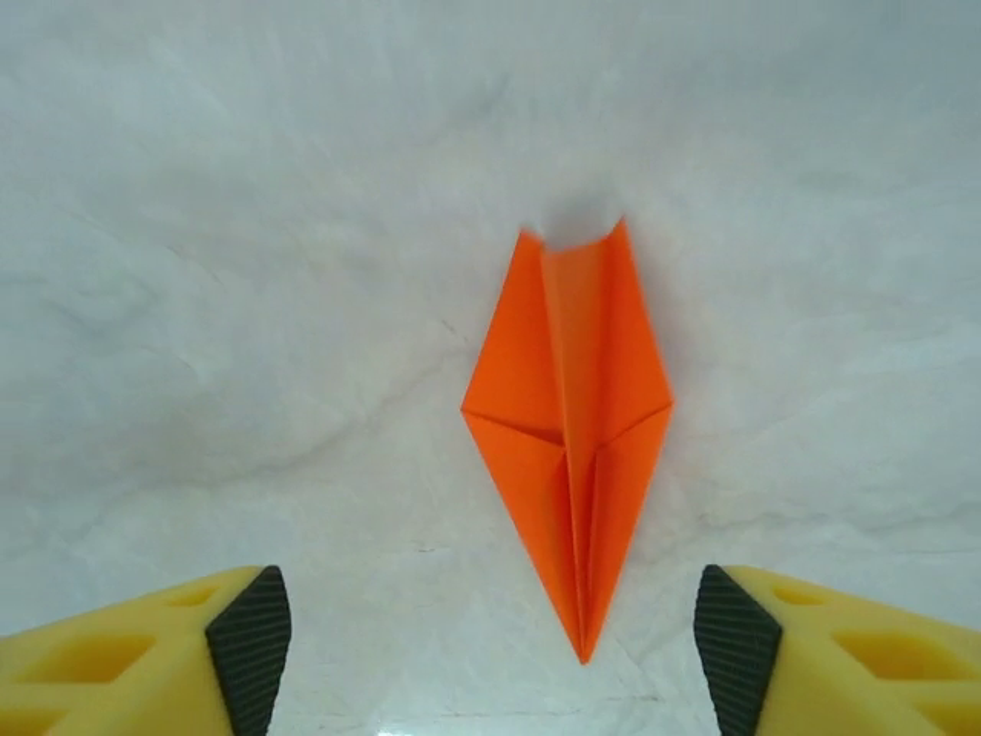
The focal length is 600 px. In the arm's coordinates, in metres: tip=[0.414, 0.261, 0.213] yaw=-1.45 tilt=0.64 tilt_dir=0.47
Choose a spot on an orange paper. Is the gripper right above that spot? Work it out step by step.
Orange paper: at (567, 405)
Where the gripper would land: (596, 500)
Gap right in the image ≈ -0.012 m
Gap up in the image ≈ 0.044 m
Image right, in the arm's axes = (cos(yaw), sin(yaw)) = (cos(-1.45), sin(-1.45)) = (0.121, -0.993)
Image up, in the arm's axes = (-sin(yaw), cos(yaw)) = (0.993, 0.121)
Move = gap right × image right + gap up × image up = -0.012 × (0.121, -0.993) + 0.044 × (0.993, 0.121) = (0.042, 0.017) m
New position = tip + move = (0.414, 0.261) + (0.042, 0.017) = (0.456, 0.278) m
Distance to move = √(0.042² + 0.017²) = 0.045 m
Lined up (within 0.02 m)? 0.045 ≥ 0.02, so no
